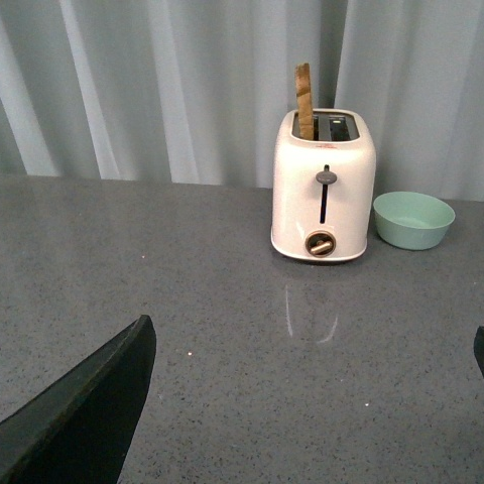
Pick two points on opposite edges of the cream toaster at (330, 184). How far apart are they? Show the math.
Actual size ≈ 12.3 cm
Opposite edges: (273, 182), (372, 187)
Size in pixels = √((372 − 273)² + (187 − 182)²) = 99 px
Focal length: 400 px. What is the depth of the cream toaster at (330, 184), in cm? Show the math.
Depth = focal length × actual size ÷ size in pixels = 400 × 12.3 ÷ 99 = 49.7 cm
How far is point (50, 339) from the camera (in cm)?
43.5
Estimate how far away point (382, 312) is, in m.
0.48
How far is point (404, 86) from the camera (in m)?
0.66
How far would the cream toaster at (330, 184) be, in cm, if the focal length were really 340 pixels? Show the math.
Depth = focal length × actual size ÷ size in pixels = 340 × 12.3 ÷ 99 = 42.2 cm
